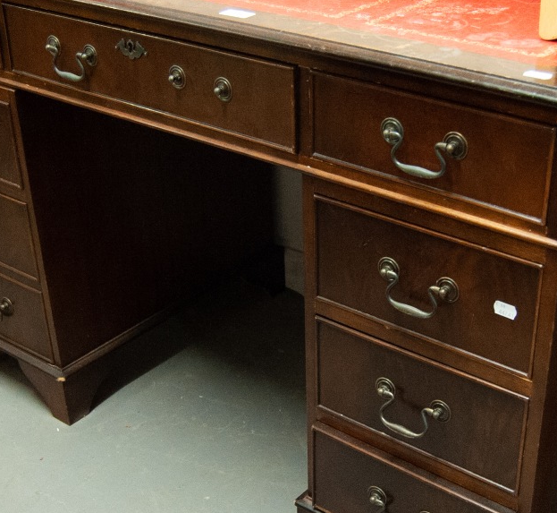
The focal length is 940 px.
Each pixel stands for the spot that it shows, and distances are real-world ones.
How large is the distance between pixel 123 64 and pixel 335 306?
48 centimetres

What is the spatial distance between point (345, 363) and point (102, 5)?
0.63 metres

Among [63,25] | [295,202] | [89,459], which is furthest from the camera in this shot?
[295,202]

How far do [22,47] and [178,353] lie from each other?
0.82 meters

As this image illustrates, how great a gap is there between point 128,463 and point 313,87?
0.93 meters

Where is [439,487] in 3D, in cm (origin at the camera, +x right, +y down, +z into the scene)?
(23, 33, 132)

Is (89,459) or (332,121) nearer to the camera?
(332,121)

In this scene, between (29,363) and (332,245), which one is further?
(29,363)

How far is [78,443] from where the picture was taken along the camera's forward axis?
1874 millimetres

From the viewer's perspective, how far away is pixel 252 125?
128 centimetres

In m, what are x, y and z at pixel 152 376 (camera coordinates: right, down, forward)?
(-0.28, 0.26, 2.06)

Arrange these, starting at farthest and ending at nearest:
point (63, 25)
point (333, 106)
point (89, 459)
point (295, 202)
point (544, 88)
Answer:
1. point (295, 202)
2. point (89, 459)
3. point (63, 25)
4. point (333, 106)
5. point (544, 88)

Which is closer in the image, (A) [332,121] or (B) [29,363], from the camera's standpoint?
(A) [332,121]

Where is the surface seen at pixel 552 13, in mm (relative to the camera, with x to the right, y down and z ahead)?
(321, -284, 1101)

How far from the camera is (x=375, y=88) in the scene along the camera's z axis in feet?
3.71

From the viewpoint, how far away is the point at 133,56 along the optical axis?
1.39m

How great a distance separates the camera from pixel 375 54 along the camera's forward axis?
1.10 m

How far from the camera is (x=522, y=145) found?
40.8 inches

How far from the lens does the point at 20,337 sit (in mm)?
1953

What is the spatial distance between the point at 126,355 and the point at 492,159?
1.17m

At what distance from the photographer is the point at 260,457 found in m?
1.81

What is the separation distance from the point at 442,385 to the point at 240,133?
0.44 metres

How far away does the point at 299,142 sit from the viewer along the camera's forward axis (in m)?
1.24
